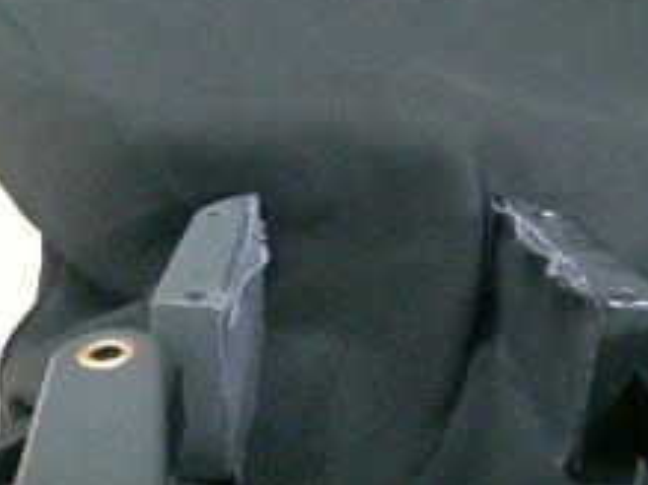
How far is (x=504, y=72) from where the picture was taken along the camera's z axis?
6.82 inches

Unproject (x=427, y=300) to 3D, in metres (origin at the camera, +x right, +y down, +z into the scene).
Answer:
(0.024, 0.013, 0.150)

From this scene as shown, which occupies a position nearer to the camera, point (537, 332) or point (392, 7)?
point (537, 332)

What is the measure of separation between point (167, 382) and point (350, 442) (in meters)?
0.08

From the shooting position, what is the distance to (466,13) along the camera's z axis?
176 millimetres

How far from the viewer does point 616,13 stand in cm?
18.9

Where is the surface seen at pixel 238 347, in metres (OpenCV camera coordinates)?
(-0.012, 0.014, 0.087)

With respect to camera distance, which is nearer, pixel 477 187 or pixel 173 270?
pixel 173 270

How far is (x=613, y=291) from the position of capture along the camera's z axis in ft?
0.26

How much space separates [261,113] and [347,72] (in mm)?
30

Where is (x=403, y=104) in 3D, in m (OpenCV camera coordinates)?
(0.019, -0.034, 0.157)

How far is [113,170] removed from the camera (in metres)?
0.13

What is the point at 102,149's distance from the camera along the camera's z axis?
130 millimetres

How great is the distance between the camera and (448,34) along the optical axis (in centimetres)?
17.3

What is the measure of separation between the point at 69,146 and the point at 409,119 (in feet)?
0.25

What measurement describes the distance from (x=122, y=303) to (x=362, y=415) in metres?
0.06

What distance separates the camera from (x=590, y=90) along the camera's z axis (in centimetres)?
17.9

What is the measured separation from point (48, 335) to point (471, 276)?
9.1 centimetres

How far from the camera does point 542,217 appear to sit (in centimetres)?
11.0

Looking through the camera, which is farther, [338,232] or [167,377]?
[338,232]

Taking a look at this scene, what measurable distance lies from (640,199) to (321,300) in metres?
0.09
